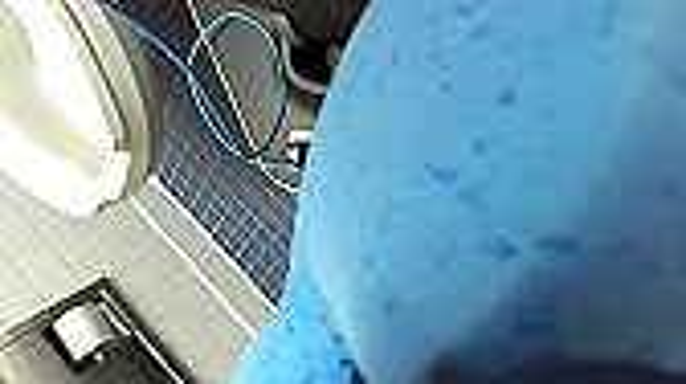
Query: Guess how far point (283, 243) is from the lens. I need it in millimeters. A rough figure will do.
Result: 1005 millimeters
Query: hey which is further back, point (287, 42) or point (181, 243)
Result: Point (181, 243)
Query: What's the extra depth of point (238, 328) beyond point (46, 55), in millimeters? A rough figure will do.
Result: 369 millimeters
